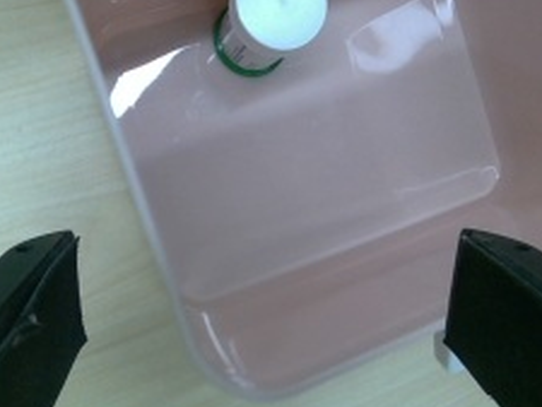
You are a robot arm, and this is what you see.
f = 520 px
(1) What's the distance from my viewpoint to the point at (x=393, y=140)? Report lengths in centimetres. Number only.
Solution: 29.9
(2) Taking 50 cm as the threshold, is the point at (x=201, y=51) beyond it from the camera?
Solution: No
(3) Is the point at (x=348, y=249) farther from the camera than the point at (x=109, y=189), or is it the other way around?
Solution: point at (x=348, y=249)
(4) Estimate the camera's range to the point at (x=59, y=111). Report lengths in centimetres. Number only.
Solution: 24.5
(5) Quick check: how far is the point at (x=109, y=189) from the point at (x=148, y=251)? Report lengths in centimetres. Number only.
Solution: 3.7
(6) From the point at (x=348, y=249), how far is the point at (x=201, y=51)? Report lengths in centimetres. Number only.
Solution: 13.0
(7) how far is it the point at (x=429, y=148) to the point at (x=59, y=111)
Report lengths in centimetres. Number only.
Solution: 20.0
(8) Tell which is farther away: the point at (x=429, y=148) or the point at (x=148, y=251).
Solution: point at (x=429, y=148)
